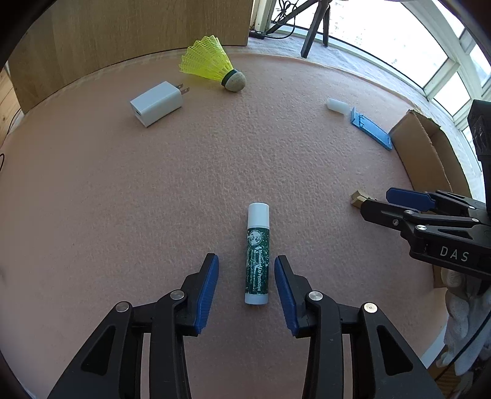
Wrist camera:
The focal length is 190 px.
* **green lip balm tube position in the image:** (258, 254)
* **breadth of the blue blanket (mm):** Not found.
